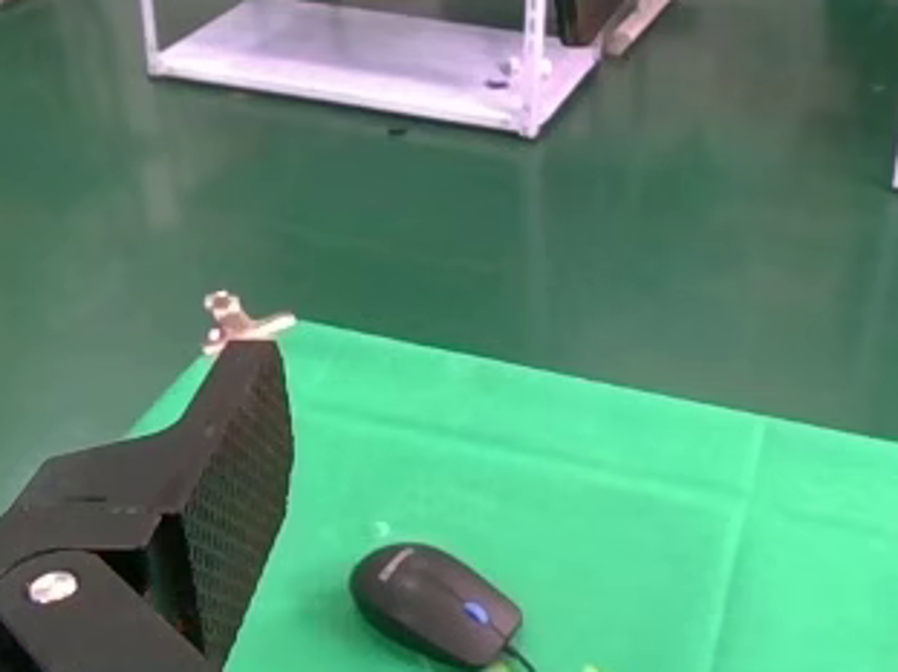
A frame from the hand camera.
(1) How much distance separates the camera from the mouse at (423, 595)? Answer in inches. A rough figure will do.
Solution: Around 26 inches.
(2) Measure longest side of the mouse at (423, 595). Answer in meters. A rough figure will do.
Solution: 0.09 meters or so.
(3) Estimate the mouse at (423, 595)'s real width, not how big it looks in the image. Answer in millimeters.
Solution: That'd be about 53 millimeters.
